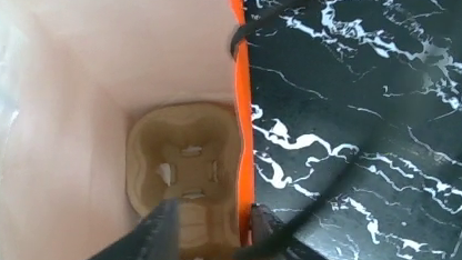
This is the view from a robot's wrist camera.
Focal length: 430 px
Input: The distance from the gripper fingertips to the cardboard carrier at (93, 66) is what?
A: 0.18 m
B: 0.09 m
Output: A
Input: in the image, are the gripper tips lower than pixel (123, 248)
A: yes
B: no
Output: B
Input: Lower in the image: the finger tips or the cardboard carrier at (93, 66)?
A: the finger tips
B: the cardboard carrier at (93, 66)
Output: A
